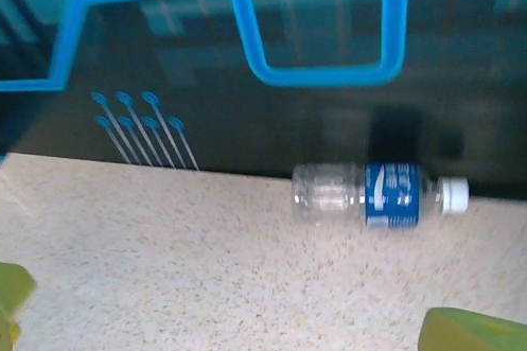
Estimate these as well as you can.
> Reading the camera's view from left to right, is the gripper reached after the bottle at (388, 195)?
no
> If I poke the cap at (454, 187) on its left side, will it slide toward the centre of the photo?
no
